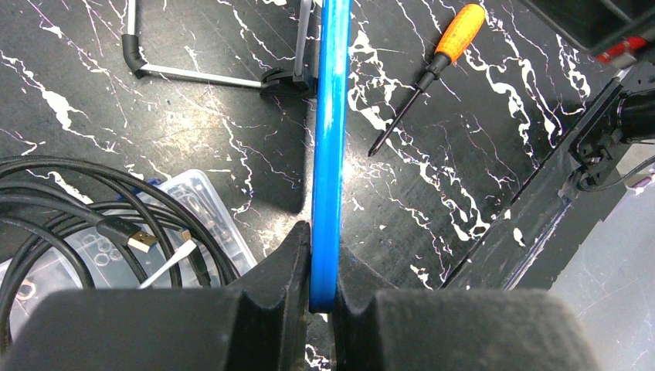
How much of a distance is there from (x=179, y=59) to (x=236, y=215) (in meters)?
0.130

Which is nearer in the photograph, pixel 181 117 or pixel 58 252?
pixel 58 252

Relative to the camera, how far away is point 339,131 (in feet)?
0.239

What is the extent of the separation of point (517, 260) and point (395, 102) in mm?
238

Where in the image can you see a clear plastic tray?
[201,209]

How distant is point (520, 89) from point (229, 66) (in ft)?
1.058

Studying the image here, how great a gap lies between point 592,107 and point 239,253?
1.539 feet

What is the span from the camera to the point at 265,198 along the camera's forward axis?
28.5 centimetres

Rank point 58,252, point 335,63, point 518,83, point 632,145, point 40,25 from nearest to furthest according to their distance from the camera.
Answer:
point 335,63 < point 58,252 < point 40,25 < point 518,83 < point 632,145

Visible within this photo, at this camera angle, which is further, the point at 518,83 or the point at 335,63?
the point at 518,83

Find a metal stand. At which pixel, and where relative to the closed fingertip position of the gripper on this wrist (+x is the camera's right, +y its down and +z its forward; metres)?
[194, 73], offset (-0.098, -0.108, 0.112)

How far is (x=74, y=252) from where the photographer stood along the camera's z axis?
18.8cm

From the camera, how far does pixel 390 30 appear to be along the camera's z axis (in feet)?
1.048

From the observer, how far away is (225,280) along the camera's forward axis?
0.217 meters

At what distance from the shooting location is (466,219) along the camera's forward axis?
1.176ft

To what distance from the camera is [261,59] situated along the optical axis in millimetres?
280

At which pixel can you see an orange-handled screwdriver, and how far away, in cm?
(432, 69), 31.9 cm

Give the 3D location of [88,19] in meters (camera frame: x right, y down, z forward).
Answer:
(-0.168, -0.122, 0.237)

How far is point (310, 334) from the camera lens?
303 mm

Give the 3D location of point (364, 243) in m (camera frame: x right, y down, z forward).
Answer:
(0.041, 0.052, 0.318)
